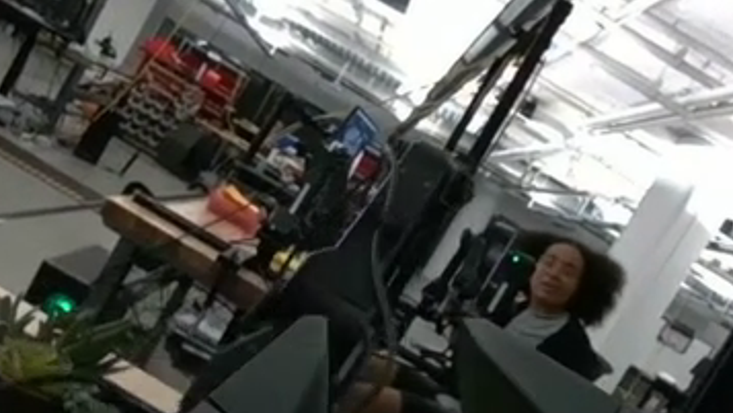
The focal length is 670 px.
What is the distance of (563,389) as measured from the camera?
77 millimetres

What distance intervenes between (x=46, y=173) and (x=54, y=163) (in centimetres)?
11.7

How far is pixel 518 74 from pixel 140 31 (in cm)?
428.7

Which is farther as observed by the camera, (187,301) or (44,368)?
(187,301)

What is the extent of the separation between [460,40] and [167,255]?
3867mm

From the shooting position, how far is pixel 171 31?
206.75 inches

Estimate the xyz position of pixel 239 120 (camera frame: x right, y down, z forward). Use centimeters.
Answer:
(-100.6, -67.2, 523.0)

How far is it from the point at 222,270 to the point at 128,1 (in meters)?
4.29

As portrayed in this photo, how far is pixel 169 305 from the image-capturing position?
2.65 metres

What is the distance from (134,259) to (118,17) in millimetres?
4104

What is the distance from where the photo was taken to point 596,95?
4.73 meters

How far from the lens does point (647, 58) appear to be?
4.11m

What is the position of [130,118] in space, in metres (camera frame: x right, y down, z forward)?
(-1.886, -0.700, 5.263)

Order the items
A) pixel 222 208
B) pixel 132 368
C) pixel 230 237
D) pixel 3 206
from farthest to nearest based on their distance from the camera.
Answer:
pixel 3 206 > pixel 222 208 > pixel 230 237 > pixel 132 368

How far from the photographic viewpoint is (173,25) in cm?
524.8

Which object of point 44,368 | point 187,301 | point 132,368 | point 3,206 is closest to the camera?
point 44,368

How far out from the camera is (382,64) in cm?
514.8

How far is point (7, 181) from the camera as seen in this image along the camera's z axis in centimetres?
418.7

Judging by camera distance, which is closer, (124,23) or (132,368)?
(132,368)

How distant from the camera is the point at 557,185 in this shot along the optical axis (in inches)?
193.27

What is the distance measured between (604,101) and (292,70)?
2.32m

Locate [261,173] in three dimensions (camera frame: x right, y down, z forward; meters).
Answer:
(-0.473, -0.145, 2.985)

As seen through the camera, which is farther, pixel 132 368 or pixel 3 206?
pixel 3 206
